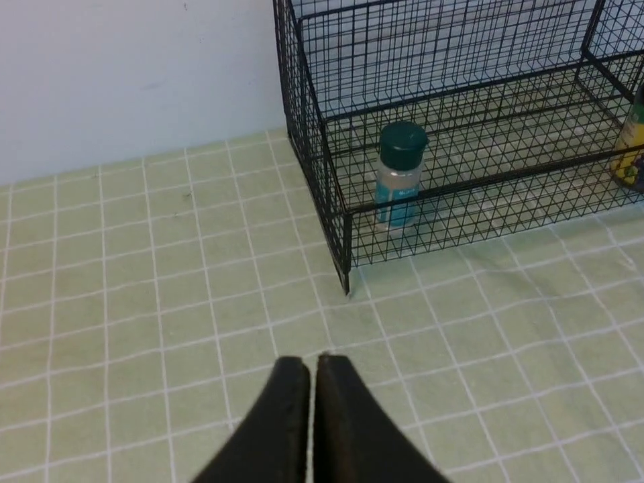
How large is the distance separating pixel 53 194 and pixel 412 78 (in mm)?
422

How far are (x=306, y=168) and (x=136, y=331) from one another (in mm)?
231

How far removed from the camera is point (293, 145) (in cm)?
67.9

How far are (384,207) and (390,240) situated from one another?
83mm

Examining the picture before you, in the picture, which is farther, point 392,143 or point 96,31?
point 96,31

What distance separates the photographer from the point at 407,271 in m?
0.565

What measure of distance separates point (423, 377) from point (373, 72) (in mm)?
355

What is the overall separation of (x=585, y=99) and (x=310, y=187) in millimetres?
341

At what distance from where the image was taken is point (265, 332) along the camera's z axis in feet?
1.736

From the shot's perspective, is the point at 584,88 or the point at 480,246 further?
the point at 584,88

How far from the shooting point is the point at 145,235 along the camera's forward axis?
0.607m

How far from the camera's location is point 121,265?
584 mm

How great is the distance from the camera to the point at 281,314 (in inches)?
21.28

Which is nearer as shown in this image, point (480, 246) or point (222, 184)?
point (480, 246)

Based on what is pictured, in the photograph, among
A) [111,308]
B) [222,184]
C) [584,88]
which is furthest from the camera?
[584,88]

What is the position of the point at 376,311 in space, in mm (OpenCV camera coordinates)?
(48, 62, 539)

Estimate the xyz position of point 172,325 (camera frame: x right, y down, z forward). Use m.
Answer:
(-0.134, 0.076, 0.538)

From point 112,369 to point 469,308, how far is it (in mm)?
313

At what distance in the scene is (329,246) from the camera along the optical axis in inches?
22.90

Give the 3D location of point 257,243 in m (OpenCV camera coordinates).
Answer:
(-0.064, 0.002, 0.594)

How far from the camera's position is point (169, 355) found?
518mm

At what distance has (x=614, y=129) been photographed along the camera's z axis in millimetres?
680

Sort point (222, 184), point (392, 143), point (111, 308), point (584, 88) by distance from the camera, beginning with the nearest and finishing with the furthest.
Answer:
point (392, 143), point (111, 308), point (222, 184), point (584, 88)
